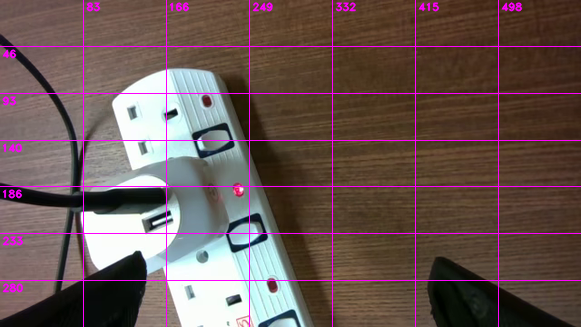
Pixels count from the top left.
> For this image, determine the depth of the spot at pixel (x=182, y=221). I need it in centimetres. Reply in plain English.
The camera is 12.7 centimetres from the spot at pixel (x=182, y=221).
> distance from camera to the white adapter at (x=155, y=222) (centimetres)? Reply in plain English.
About 12.9 centimetres from the camera.
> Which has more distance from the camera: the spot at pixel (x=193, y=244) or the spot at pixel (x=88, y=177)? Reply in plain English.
That would be the spot at pixel (x=88, y=177).
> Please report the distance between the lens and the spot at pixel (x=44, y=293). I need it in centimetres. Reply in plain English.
It's 21.0 centimetres away.
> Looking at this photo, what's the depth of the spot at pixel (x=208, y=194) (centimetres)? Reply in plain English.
It's roughly 13.6 centimetres from the lens.
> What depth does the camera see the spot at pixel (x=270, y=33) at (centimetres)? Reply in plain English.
Its depth is about 18.4 centimetres.
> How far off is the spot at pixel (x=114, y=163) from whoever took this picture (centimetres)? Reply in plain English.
20.4 centimetres, roughly.
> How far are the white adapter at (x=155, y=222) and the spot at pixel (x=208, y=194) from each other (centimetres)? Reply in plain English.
Just about 2.5 centimetres.
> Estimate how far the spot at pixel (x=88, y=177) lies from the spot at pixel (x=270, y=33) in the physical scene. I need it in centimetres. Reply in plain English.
roughly 16.2 centimetres
